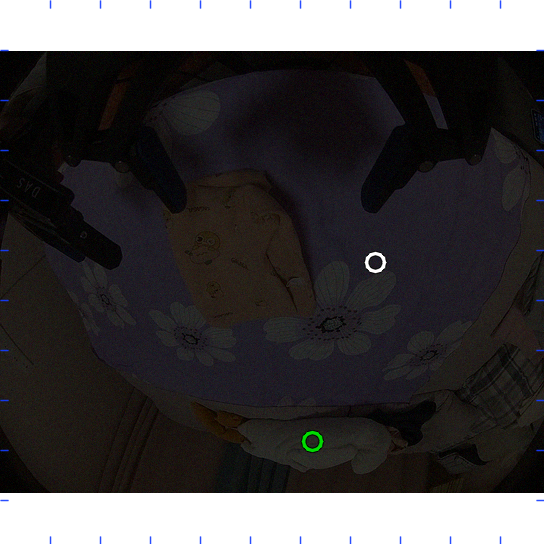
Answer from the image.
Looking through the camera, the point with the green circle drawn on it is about 45.3cm away.
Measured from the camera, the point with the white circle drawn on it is 26.0cm away.
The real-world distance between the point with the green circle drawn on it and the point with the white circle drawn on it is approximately 55.0cm.
